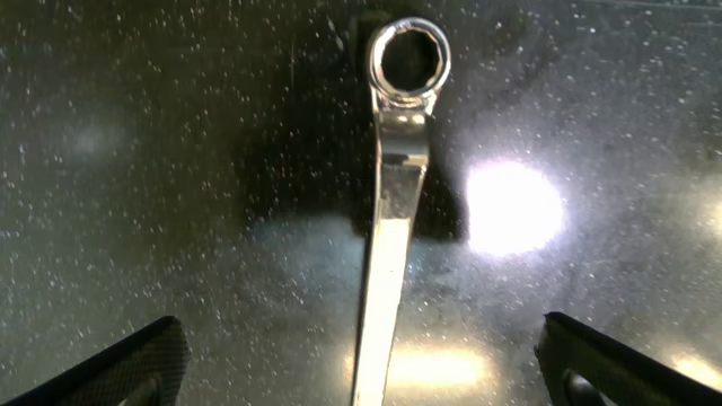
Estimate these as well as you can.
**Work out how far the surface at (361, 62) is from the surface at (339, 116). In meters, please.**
0.016 m

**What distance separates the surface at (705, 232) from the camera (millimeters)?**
122 mm

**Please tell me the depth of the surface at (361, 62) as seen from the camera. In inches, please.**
4.1 in

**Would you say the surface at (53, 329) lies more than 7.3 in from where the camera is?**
no

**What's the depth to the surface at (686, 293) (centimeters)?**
13.0 cm

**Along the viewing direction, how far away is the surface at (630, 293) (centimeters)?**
13.0 cm

